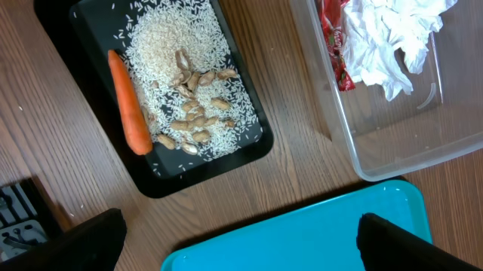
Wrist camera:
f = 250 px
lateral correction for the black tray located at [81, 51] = Left.
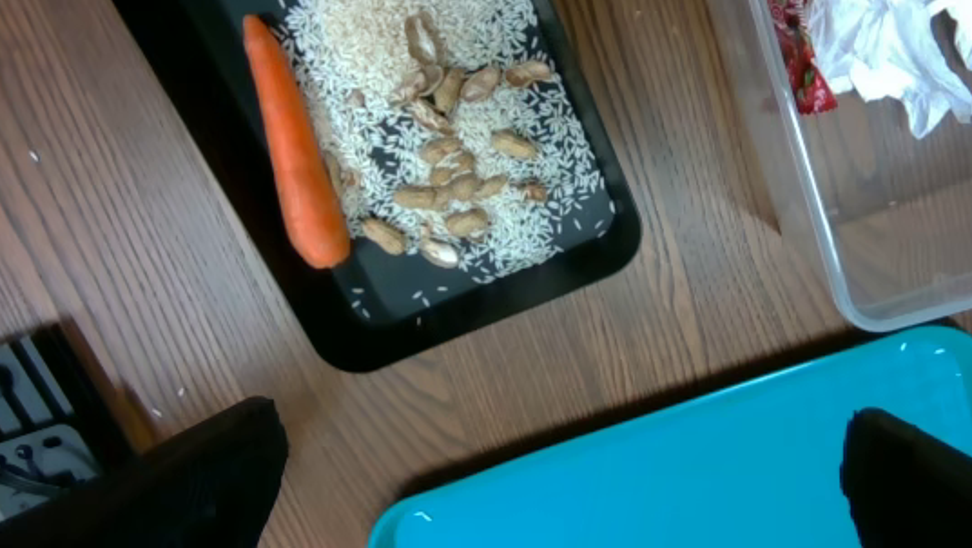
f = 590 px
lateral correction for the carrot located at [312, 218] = Left.
